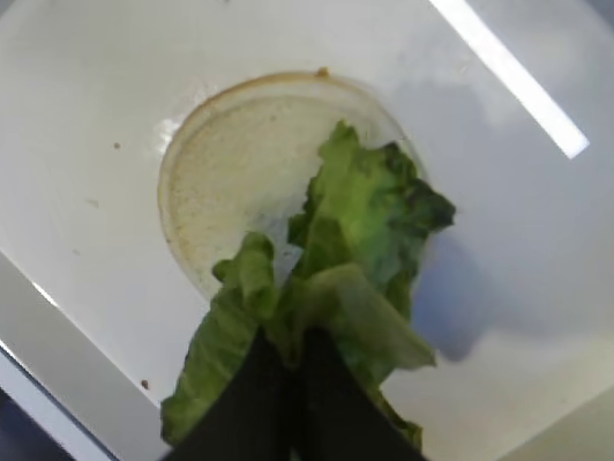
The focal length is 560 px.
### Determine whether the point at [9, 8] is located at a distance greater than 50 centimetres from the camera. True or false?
false

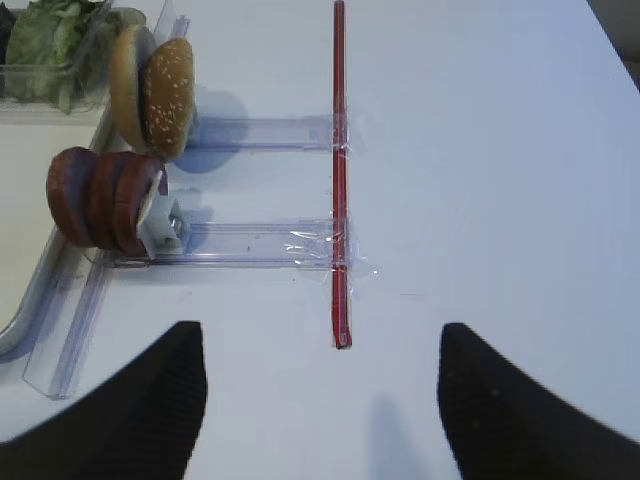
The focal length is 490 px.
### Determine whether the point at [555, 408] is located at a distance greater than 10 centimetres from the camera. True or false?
false

